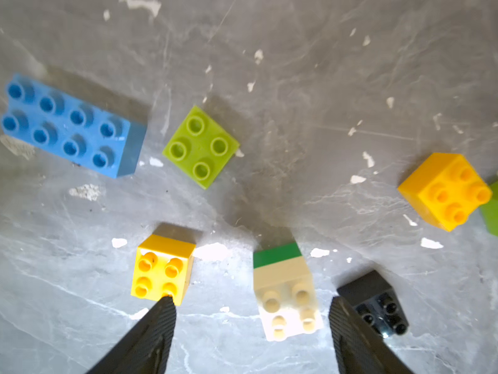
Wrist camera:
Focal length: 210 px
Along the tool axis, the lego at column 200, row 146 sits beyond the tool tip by 2.0 inches.
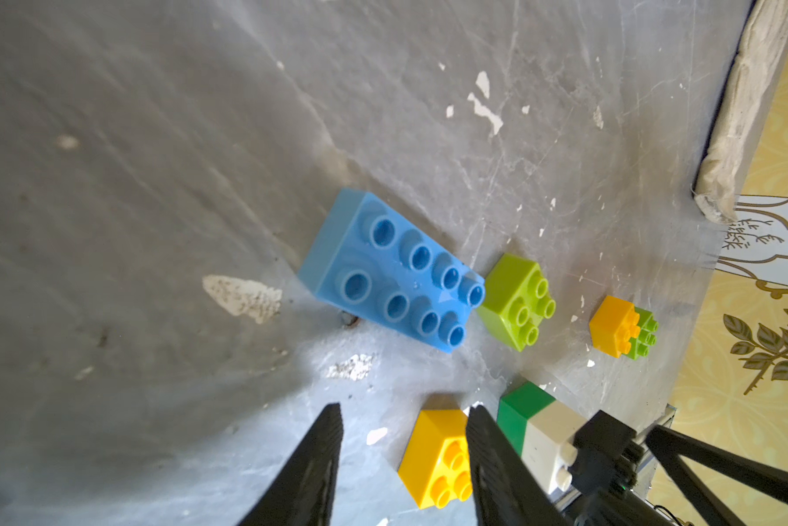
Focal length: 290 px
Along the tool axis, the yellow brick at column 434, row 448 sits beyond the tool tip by 0.8 inches.
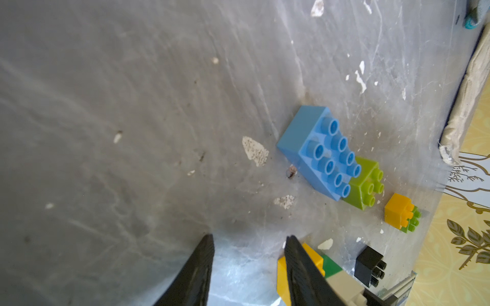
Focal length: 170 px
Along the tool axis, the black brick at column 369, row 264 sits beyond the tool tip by 2.7 inches.
